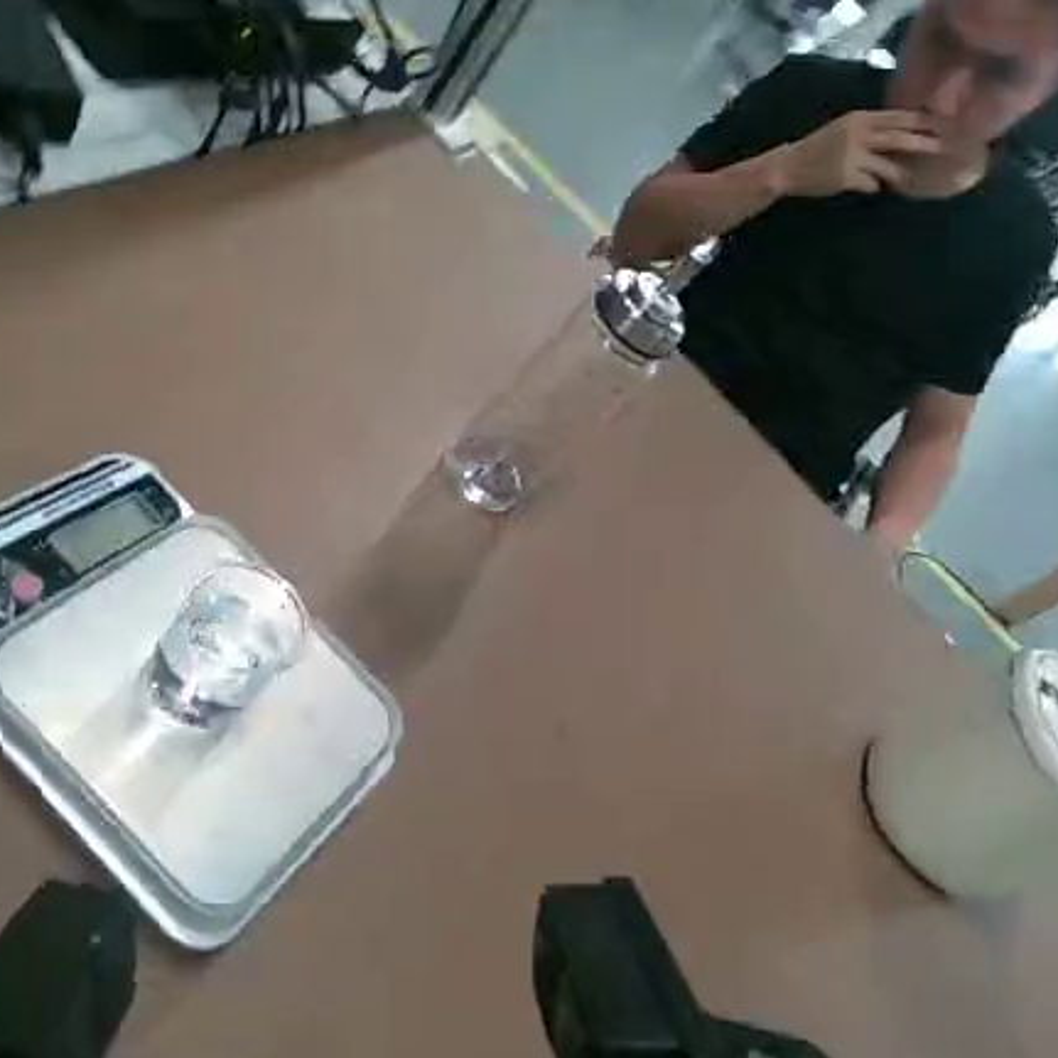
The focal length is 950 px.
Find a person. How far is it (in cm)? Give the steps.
Pixel: (862, 236)
Opposite edges: (695, 132), (1035, 293)
Size in pixels = √((1035 - 695)² + (293 - 132)²) = 376 px
Real size ≈ 48.6 cm
Distance = focal length × real size / size in pixels = 950 × 48.6 / 376 = 122.8 cm
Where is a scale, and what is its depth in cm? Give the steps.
Pixel: (128, 688)
Opposite edges: (2, 503), (311, 853)
Size in pixels = √((311 - 2)² + (853 - 503)²) = 467 px
Real size ≈ 20.4 cm
Distance = focal length × real size / size in pixels = 950 × 20.4 / 467 = 41.5 cm
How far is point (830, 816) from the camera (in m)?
0.65
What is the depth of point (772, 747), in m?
0.66
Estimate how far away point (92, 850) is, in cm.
37.7
